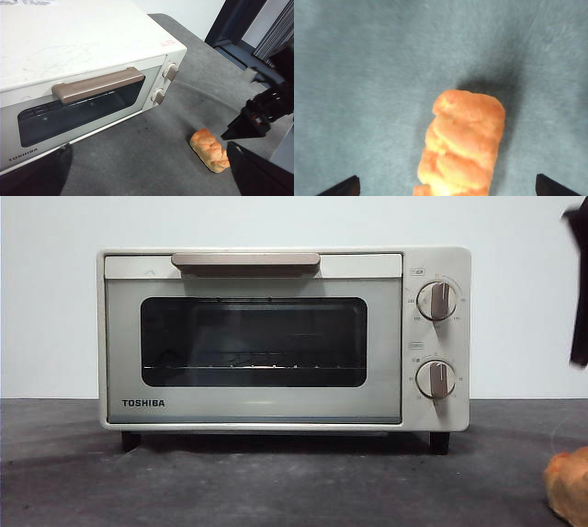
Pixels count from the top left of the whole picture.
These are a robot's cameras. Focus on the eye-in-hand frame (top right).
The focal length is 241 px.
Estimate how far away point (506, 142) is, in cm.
19.7
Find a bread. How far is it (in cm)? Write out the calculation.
Pixel: (459, 161)
Edge pixels: (421, 155), (492, 171)
Apparent size = sqrt((492 - 421)^2 + (171 - 155)^2) = 73 px
Physical size: about 5.3 cm
Distance = focal length * physical size / apparent size = 241 * 5.3 / 73 = 17.5 cm
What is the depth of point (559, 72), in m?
0.182
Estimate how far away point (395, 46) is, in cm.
22.7
